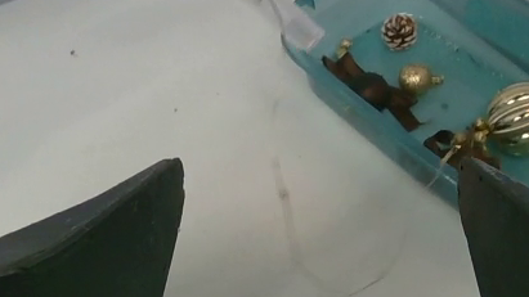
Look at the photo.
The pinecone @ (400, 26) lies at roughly 60.9 cm from the camera.
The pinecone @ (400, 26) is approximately 4.4 cm in width.
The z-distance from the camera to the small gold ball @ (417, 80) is 56.7 cm.
